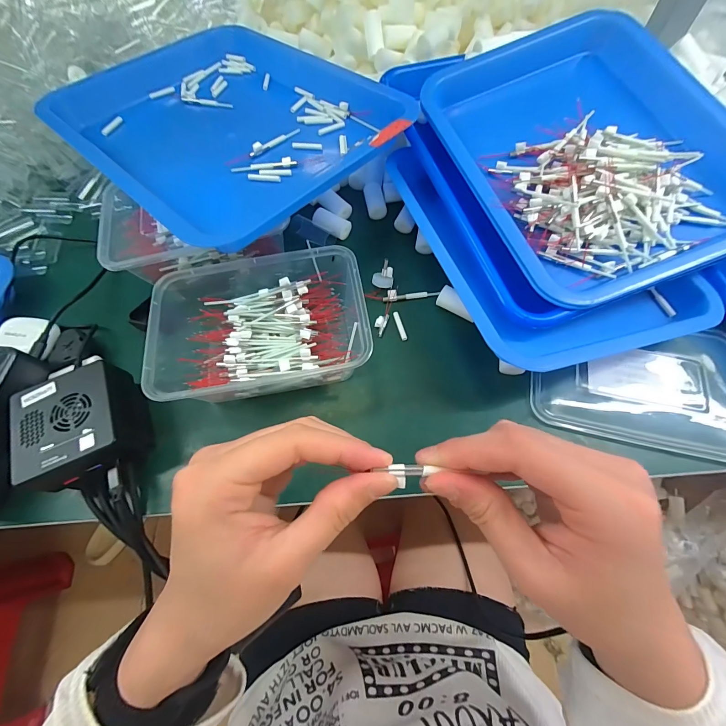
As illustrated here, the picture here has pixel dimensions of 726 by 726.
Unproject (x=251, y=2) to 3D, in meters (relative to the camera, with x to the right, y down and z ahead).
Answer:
(-0.149, -0.481, 0.451)

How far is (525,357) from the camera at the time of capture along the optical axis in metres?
0.246

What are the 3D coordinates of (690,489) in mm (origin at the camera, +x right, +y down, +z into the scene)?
(555, 214, 572)

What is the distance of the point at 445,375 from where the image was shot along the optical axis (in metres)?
0.302

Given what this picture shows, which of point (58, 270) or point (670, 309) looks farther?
point (58, 270)

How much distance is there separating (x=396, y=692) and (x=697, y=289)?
450 mm

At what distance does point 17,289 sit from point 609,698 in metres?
0.570

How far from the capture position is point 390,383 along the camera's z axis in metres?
0.307

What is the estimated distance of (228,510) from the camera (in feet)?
0.418

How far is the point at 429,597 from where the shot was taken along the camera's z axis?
41.4 cm

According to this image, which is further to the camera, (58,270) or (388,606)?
(388,606)

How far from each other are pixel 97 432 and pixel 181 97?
39.0cm

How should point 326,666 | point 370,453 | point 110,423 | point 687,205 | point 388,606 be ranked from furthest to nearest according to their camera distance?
point 388,606 > point 326,666 > point 687,205 > point 110,423 > point 370,453

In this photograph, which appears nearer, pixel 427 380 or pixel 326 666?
pixel 427 380

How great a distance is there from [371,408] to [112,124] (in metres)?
0.419

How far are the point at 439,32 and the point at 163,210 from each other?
0.362 metres

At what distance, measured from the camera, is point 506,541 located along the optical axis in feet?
0.455

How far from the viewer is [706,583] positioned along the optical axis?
681 millimetres

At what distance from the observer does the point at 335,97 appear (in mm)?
376

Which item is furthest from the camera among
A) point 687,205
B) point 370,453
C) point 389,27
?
point 389,27

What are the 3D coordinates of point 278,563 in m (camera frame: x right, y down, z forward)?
(-0.033, 0.078, 0.131)

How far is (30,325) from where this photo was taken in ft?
1.040

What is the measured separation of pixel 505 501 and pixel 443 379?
0.165 metres
